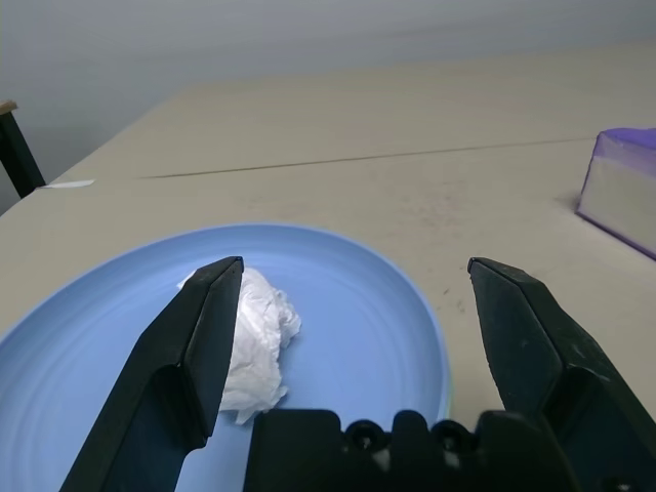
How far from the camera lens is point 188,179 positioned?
16.93 inches

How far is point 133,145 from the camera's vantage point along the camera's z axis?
0.57m

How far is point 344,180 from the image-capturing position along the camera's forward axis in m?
0.39

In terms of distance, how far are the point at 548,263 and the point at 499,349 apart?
0.17 metres

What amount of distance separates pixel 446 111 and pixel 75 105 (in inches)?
47.74

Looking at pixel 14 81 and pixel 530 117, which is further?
pixel 14 81

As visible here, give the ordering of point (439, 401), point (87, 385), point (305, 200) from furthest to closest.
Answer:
point (305, 200) > point (87, 385) > point (439, 401)

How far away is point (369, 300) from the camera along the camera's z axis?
201 mm

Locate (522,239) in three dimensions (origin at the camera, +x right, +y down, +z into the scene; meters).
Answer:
(0.132, -0.002, 0.275)

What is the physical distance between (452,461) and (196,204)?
0.35 metres

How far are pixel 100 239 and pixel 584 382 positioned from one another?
1.138 feet

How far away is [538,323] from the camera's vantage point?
86 millimetres

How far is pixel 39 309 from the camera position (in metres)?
0.19

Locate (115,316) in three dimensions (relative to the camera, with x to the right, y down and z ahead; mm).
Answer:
(-113, 39, 210)

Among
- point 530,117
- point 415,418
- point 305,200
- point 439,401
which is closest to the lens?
point 415,418

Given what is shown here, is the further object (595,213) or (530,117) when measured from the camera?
(530,117)

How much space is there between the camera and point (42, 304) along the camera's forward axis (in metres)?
0.20

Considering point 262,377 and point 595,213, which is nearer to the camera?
point 262,377

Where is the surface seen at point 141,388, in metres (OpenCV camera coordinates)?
(-0.033, 0.026, 0.070)

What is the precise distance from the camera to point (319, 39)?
42.79 inches

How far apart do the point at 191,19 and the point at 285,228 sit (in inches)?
41.59

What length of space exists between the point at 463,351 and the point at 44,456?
18.0 centimetres

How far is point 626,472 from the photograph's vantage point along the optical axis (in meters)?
0.07
